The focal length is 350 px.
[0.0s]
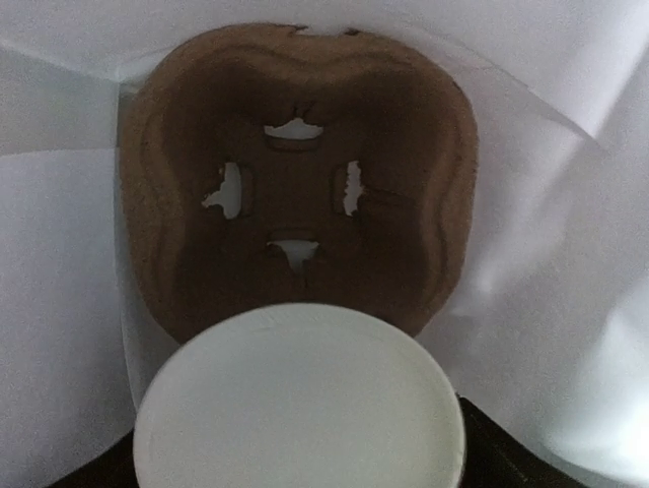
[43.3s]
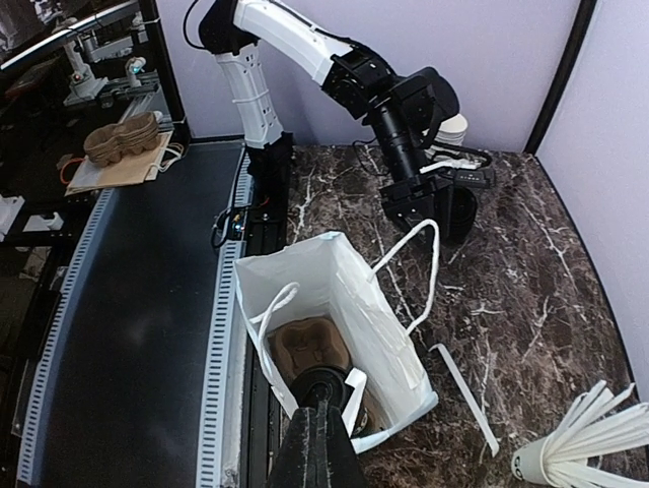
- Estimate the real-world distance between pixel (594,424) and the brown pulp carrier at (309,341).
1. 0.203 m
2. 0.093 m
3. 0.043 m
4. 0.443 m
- 4
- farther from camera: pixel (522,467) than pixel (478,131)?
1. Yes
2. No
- 2
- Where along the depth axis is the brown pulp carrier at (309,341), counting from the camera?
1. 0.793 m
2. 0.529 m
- 2
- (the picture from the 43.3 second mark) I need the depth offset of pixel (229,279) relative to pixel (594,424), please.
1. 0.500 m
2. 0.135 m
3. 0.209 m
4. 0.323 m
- 4
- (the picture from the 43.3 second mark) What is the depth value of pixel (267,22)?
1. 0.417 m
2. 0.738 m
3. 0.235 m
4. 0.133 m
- 1
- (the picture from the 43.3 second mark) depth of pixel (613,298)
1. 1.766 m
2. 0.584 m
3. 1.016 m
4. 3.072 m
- 2
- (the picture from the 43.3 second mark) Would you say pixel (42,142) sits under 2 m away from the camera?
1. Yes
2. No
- 2
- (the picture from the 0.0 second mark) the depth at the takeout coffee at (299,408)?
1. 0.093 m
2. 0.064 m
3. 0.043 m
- 2
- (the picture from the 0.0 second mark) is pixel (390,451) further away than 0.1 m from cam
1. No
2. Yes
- 1
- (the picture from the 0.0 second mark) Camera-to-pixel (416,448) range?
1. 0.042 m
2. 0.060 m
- 2
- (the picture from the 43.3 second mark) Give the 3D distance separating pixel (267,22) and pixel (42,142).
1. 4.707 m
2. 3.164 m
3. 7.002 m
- 2
